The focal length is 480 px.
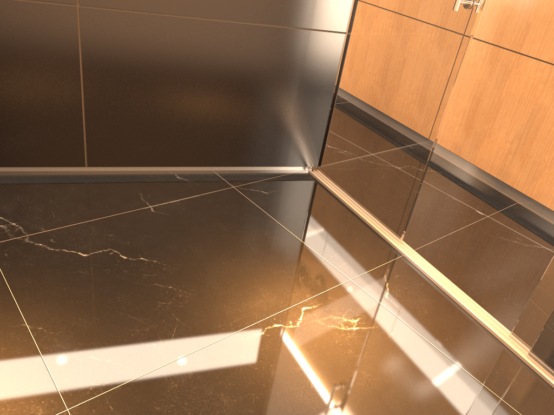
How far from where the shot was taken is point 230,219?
263cm

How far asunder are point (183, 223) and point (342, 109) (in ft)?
3.95

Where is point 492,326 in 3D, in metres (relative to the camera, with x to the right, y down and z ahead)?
(0.98, 0.54, 2.18)

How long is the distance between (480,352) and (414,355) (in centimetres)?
31

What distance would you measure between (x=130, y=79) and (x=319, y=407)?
191 cm

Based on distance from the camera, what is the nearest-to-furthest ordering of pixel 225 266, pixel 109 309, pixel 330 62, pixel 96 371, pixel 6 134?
pixel 96 371 → pixel 109 309 → pixel 225 266 → pixel 6 134 → pixel 330 62

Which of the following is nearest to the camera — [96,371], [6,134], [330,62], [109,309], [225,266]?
[96,371]

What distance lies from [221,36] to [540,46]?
2.03 m

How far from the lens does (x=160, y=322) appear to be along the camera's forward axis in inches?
74.9

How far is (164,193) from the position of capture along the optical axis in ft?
9.05

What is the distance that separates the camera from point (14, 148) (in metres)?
2.60

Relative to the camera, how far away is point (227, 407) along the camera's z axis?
1.62 metres

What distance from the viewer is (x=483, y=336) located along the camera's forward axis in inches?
83.6

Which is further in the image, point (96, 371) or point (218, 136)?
point (218, 136)

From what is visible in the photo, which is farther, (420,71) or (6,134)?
(6,134)

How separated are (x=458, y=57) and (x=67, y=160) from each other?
2122 mm

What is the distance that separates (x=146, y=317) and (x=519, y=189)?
265 centimetres

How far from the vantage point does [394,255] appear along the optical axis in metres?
2.57

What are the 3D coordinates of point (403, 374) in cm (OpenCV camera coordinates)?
(49, 65, 186)

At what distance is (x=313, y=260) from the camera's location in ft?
7.94

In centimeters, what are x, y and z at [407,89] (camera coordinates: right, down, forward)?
(67, -60, 246)

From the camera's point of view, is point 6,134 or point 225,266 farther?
point 6,134

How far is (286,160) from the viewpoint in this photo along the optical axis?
10.4ft
